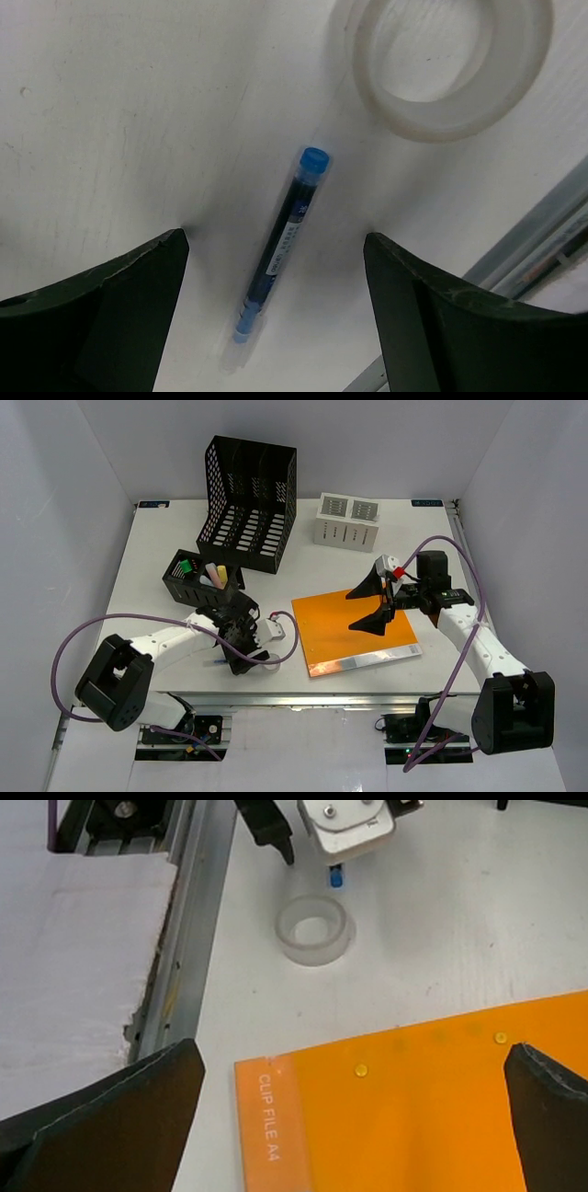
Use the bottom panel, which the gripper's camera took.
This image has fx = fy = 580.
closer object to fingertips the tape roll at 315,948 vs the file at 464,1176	The file
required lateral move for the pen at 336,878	Left
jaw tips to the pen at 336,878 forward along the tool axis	10.3 inches
